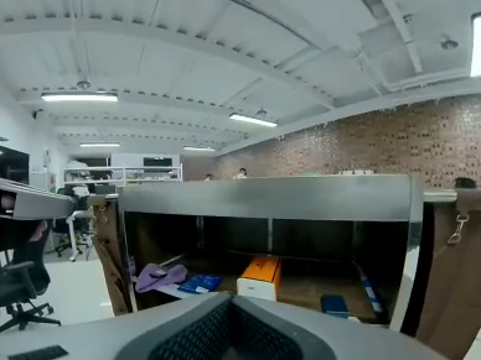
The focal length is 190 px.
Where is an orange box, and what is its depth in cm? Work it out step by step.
Position in the image: (263, 276)
Endpoints: (240, 274), (279, 280)
Apparent size = sqrt((279 - 240)**2 + (280 - 274)**2) = 39 px
Actual size ~ 9.7 cm
Distance from the camera = focal length * actual size / apparent size = 190 * 9.7 / 39 = 47.3 cm
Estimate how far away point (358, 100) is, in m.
3.019
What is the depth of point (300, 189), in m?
0.326
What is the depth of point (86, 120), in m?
3.498
